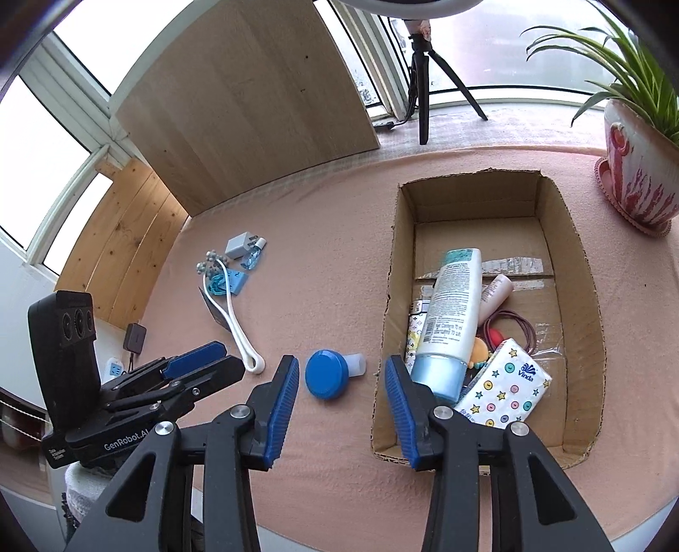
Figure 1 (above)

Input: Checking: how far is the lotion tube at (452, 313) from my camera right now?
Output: ~7.5 in.
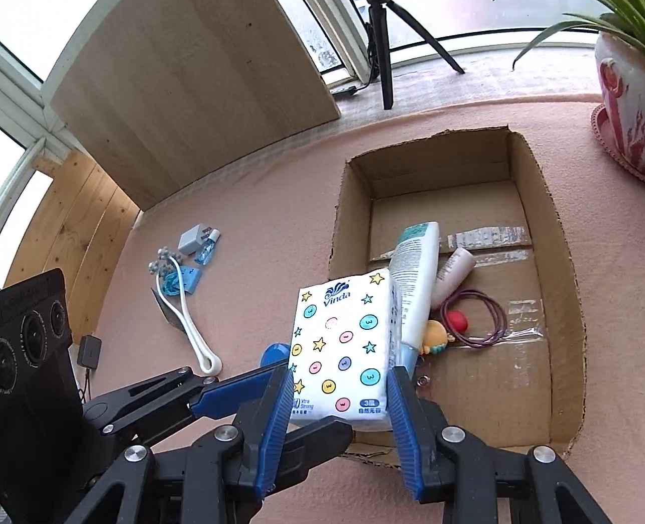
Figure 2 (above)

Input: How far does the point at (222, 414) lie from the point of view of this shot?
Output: ~5.3 in.
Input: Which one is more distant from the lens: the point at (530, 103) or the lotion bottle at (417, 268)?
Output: The point at (530, 103).
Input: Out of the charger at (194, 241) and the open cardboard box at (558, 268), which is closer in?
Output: The open cardboard box.
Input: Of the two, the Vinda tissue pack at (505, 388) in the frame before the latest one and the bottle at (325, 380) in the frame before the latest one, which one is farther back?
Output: The bottle.
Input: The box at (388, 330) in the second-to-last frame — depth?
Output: ~7.8 in.
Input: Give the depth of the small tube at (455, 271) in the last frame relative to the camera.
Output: ~8.9 in.
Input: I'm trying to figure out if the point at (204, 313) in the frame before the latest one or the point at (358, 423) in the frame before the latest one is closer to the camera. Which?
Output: The point at (358, 423) in the frame before the latest one.
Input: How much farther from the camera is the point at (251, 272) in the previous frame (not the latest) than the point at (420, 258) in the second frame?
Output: 6.9 in.
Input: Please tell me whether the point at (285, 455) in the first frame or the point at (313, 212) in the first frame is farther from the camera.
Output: The point at (313, 212) in the first frame.
